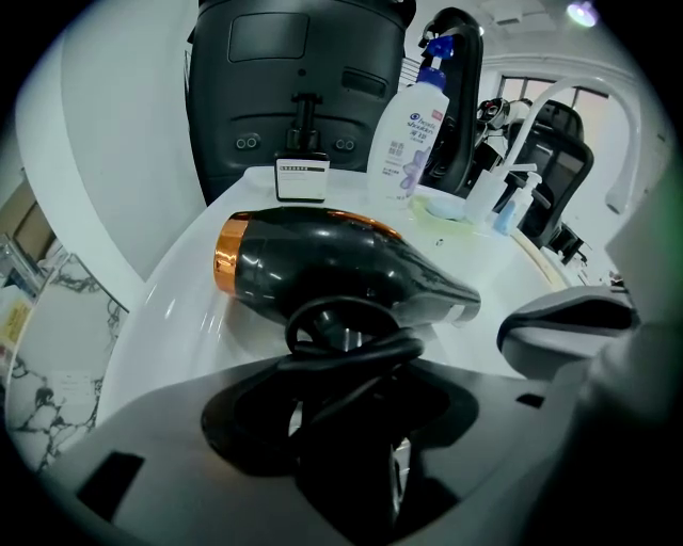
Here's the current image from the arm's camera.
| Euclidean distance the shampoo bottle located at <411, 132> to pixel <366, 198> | 11.9 cm |
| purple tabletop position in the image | Purple tabletop not found |
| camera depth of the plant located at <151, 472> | Plant not visible |
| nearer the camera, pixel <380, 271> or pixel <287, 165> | Pixel <380, 271> |
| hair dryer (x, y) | <343, 267> |
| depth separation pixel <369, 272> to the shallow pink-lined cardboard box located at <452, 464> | Not visible |
